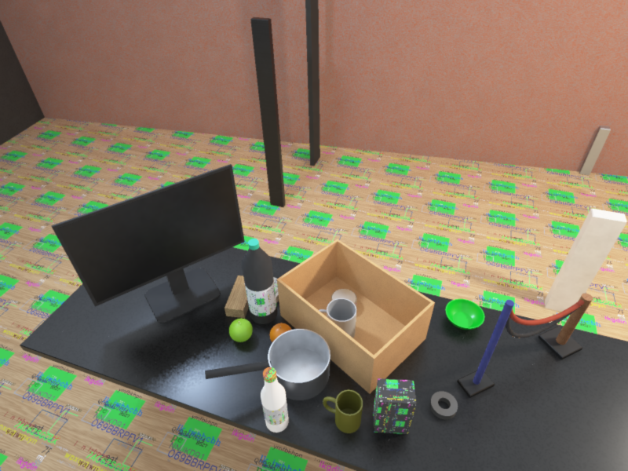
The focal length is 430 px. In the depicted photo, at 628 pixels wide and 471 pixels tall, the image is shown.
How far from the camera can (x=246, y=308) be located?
1.399 meters

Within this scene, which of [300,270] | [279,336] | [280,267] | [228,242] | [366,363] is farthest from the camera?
[280,267]

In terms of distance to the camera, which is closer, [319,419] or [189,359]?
[319,419]

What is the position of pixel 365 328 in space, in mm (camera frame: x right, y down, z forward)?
(161, 291, 1343)

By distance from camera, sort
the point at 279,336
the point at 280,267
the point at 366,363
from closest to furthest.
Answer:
the point at 366,363 < the point at 279,336 < the point at 280,267

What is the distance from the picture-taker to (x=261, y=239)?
2804 mm

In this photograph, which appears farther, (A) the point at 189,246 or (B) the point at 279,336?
(A) the point at 189,246

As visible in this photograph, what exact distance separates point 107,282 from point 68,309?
28.6 cm

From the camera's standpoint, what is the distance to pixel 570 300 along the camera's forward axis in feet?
7.337

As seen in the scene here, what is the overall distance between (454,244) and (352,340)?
1814 millimetres

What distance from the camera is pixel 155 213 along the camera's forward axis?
123.0 centimetres

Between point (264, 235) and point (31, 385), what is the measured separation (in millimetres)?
1472

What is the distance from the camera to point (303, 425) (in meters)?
1.118

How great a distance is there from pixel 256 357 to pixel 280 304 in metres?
0.177

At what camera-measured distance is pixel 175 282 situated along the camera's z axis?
1.426 m

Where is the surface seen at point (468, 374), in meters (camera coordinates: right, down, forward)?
(0.433, 0.391, 1.203)

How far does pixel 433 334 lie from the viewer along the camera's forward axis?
1.326m

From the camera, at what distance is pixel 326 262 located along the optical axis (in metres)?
1.423

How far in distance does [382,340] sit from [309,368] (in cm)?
24.2

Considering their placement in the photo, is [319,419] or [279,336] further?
[279,336]

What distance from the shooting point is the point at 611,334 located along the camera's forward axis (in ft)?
7.194

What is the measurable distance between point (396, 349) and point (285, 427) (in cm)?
35.4

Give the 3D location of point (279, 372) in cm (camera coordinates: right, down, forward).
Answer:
(-10.0, 39.3, 123.1)
